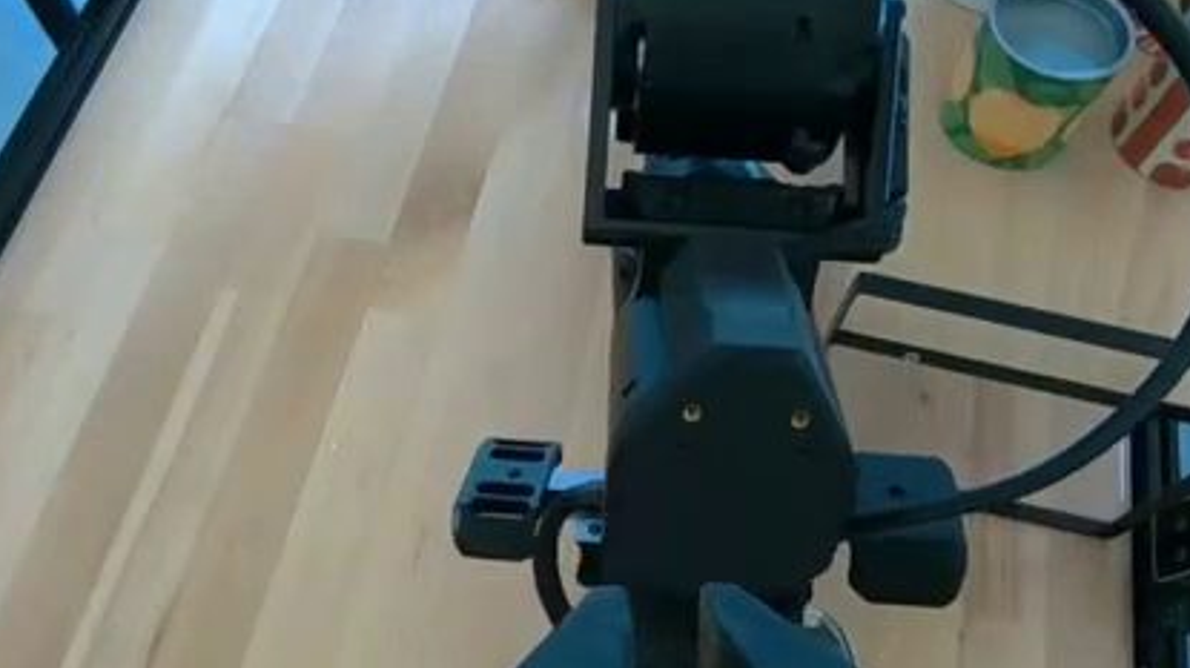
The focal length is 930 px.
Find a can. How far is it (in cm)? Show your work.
Position in the image: (1056, 41)
Edges: (979, 30), (1082, 108)
Size in the image = sqrt((1082 - 979)^2 + (108 - 30)^2) = 129 px
Actual size: about 5.8 cm
Depth = focal length * actual size / size in the image = 930 * 5.8 / 129 = 41.8 cm
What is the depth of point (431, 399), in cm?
55.8
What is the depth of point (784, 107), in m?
0.23
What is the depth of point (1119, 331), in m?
0.37
